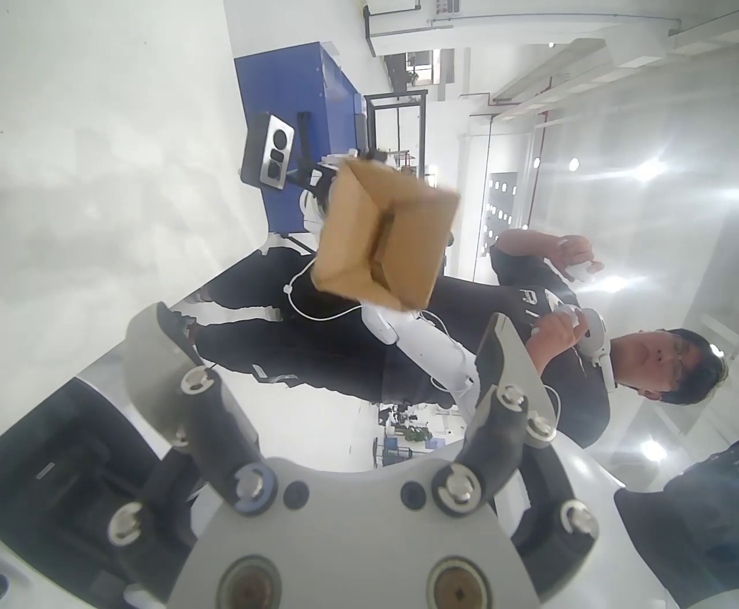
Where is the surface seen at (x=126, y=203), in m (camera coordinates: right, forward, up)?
(-0.286, 0.324, 0.123)

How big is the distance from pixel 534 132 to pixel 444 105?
2.279 metres

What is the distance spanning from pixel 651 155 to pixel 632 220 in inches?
36.96

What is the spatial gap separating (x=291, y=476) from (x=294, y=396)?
106.36 inches

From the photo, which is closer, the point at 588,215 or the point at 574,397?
the point at 574,397

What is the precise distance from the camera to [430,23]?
14.704ft

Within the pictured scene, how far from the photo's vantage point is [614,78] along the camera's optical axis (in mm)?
4014

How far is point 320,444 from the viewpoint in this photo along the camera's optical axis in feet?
10.663

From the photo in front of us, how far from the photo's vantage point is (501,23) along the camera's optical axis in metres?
4.047

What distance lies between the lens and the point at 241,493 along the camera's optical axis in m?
0.056

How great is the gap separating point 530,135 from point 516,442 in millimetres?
8650

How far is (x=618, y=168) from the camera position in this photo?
4.220 metres

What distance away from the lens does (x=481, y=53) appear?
5699 millimetres

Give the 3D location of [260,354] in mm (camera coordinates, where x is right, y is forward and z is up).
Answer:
(-329, 916, -168)

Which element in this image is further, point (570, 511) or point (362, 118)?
point (362, 118)

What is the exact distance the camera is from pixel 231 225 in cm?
53.0

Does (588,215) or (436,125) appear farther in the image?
(436,125)
